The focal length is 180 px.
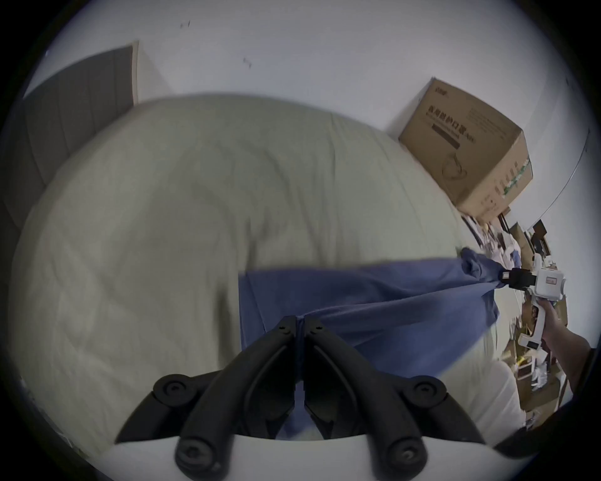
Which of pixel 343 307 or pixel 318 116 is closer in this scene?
pixel 343 307

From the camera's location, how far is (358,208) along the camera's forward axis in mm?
300

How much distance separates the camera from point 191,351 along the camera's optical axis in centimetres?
12.2

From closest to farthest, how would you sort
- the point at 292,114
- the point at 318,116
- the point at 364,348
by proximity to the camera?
the point at 364,348, the point at 292,114, the point at 318,116

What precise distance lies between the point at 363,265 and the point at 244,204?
183 millimetres

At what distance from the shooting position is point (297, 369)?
8.0 centimetres

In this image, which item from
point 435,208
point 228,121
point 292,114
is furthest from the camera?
point 292,114

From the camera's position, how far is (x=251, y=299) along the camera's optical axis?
0.542 feet

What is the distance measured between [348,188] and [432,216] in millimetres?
284

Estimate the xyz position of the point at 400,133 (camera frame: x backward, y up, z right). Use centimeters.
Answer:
(-86.5, 67.3, 62.0)

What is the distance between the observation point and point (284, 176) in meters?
0.29

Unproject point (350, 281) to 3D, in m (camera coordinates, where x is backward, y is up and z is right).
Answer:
(-0.209, -0.049, 0.060)

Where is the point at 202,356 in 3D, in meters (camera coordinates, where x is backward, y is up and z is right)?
(-0.123, -0.104, -0.090)

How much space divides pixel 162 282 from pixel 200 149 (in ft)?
0.86

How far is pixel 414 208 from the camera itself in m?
0.38

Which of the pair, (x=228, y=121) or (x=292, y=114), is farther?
(x=292, y=114)

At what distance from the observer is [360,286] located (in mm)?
208

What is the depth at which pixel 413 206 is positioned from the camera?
384 mm

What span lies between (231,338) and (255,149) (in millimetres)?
328

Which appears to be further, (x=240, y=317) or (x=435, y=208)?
(x=435, y=208)

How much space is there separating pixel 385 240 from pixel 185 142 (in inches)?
17.06

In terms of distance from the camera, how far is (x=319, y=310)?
0.551 feet

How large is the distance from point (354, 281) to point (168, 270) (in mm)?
216
